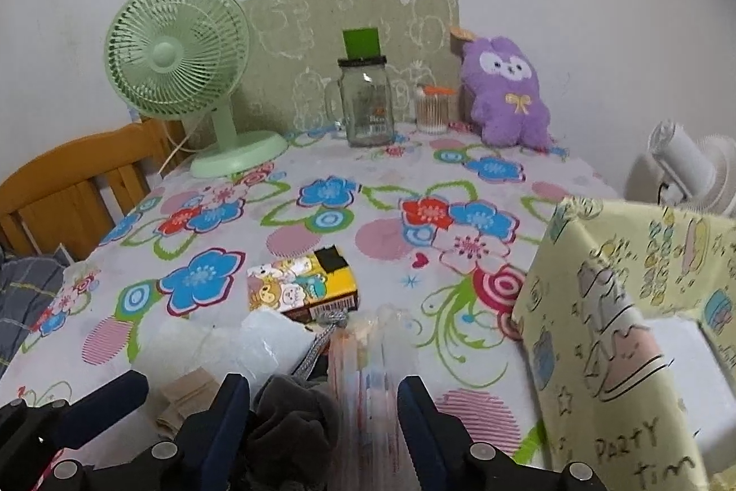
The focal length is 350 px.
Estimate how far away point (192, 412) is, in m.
0.13
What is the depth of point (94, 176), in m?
0.69
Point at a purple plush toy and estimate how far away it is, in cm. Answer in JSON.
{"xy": [511, 114], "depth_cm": 40.6}
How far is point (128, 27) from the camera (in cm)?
30.0
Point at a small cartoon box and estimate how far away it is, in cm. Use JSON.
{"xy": [304, 287], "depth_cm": 23.2}
